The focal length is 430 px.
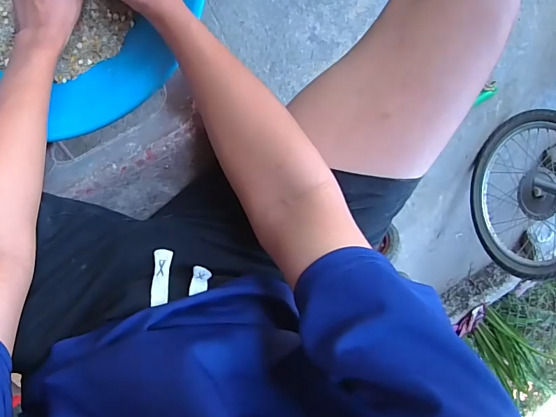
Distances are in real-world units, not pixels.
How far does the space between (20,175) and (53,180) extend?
0.518 ft

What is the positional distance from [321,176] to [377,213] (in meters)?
0.110

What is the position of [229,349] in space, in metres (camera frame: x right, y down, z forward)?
(-0.032, 0.105, 0.310)

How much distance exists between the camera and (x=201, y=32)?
0.385 meters

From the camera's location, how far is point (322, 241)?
0.980 feet

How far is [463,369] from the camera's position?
0.218m

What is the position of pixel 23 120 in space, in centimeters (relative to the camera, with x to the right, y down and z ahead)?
(-21.6, -7.7, 31.8)

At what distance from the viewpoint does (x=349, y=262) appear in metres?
0.285

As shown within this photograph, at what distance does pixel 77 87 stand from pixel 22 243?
1.001 ft

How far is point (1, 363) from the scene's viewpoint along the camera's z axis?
225 mm

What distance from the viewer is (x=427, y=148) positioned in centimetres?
39.6

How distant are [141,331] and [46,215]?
156 millimetres

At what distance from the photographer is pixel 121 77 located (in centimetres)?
51.0

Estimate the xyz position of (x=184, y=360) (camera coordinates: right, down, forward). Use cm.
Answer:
(-5.8, 10.3, 27.3)

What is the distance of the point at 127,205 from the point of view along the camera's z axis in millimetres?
469

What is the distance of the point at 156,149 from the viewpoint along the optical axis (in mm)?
435
